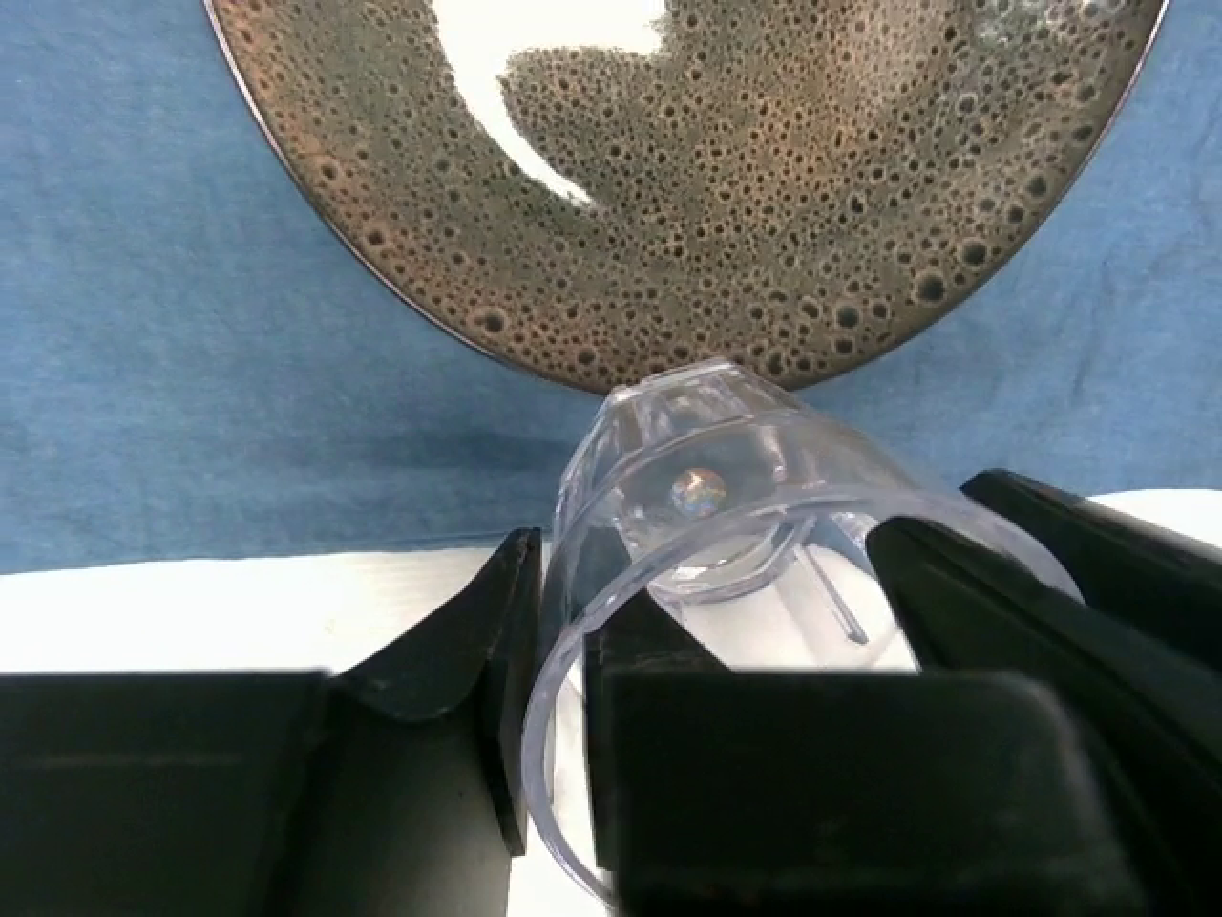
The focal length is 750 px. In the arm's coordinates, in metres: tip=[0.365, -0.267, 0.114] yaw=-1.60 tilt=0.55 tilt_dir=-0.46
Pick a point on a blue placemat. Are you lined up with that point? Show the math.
Blue placemat: pixel (218, 390)
Going straight down, the gripper lands at: (509, 413)
Error right in the image: about -0.082 m
Error up in the image: about 0.013 m
Image right, in the arm's axes = (cos(yaw), sin(yaw)) = (cos(-1.60), sin(-1.60)) = (-0.029, -1.000)
Image up, in the arm's axes = (-sin(yaw), cos(yaw)) = (1.000, -0.029)
Move = error right * image right + error up * image up = -0.082 * (-0.029, -1.000) + 0.013 * (1.000, -0.029) = (0.015, 0.082) m
Target = tip + move = (0.365, -0.267) + (0.015, 0.082) = (0.380, -0.185) m
Distance to move = sqrt(0.015^2 + 0.082^2) = 0.083 m
Lined up (within 0.02 m)? 0.083 >= 0.02, so no
